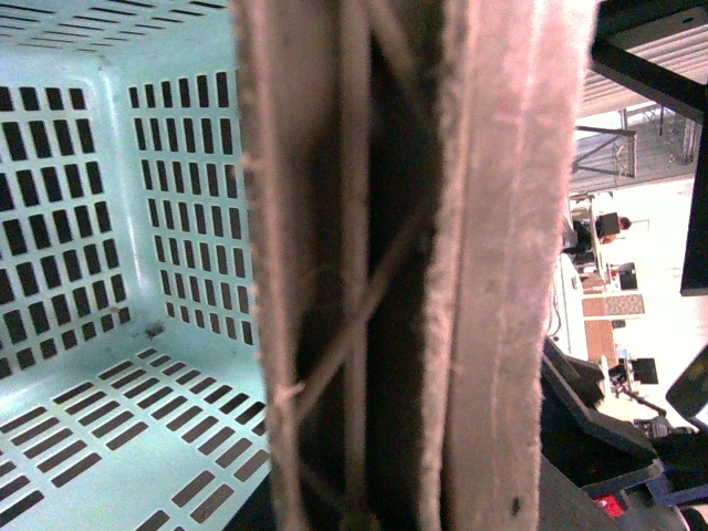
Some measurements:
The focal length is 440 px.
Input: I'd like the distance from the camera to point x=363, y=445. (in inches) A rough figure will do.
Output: About 2 inches
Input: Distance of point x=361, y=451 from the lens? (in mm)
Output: About 59 millimetres
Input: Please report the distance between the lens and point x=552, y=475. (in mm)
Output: About 62 millimetres
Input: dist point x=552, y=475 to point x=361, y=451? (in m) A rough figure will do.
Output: About 0.03 metres
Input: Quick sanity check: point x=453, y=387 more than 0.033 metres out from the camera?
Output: Yes
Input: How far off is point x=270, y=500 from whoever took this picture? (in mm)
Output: About 58 millimetres
